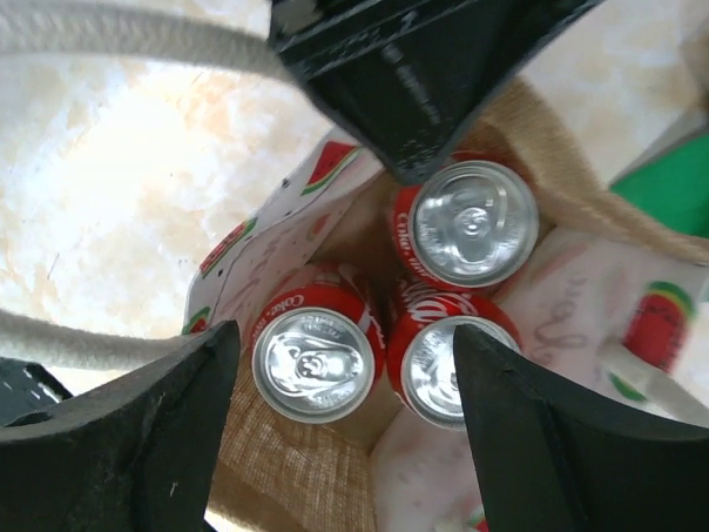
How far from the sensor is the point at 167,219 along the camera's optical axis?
1.014ft

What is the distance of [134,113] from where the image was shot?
298 millimetres

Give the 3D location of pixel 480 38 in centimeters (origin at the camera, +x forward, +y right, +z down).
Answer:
(11.2, 3.1, -5.6)

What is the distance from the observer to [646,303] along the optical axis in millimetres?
183

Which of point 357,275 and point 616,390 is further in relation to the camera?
point 357,275

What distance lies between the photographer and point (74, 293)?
0.317 meters

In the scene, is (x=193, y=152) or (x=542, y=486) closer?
(x=542, y=486)

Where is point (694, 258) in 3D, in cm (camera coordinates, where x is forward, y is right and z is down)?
(16.0, 12.0, -0.3)

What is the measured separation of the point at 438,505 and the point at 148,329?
0.222 metres

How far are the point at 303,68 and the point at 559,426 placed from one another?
88 millimetres

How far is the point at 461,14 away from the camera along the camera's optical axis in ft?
0.343

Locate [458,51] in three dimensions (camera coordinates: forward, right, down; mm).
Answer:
(115, 26, -54)

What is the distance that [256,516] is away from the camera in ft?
0.623

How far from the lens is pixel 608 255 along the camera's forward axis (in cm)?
21.7

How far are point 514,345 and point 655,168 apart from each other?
180 millimetres

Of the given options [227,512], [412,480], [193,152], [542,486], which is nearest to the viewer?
[542,486]

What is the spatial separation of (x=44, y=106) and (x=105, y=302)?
0.134 meters

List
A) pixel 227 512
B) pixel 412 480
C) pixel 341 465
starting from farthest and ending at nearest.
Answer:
pixel 341 465, pixel 412 480, pixel 227 512

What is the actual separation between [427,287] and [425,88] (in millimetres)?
120

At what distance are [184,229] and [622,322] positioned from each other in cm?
26.1

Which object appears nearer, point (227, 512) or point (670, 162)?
point (227, 512)

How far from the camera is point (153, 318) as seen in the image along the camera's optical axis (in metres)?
0.321

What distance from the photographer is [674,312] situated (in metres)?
0.169
